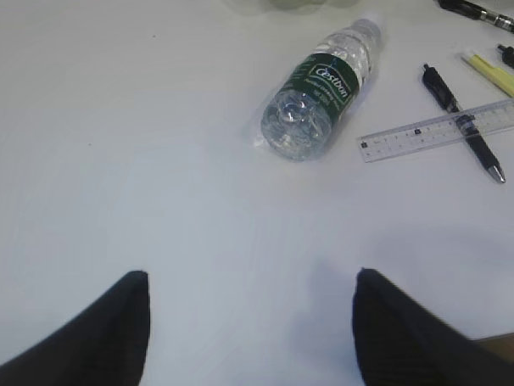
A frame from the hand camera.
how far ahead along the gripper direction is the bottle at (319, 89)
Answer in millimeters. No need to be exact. 265 mm
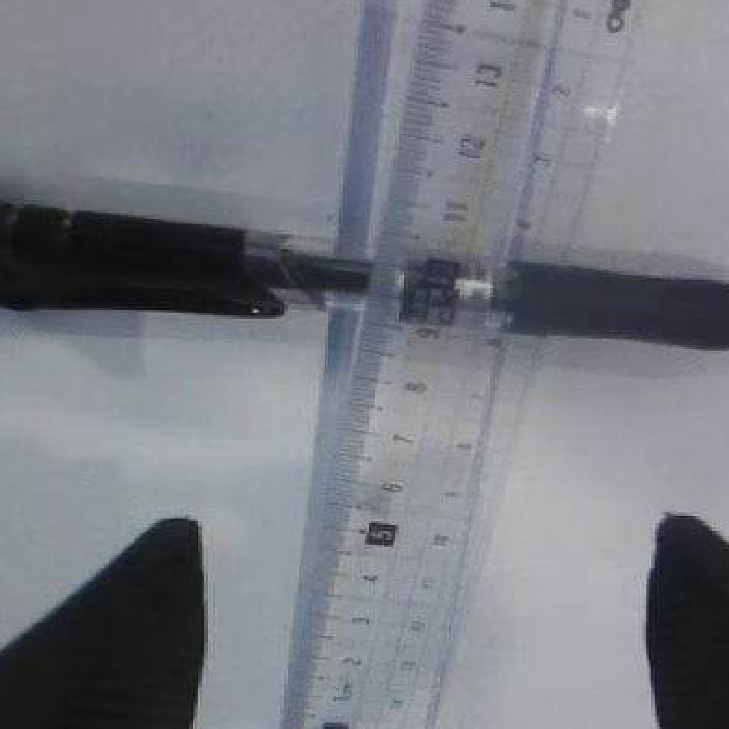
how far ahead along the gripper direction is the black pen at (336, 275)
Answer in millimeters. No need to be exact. 35 mm
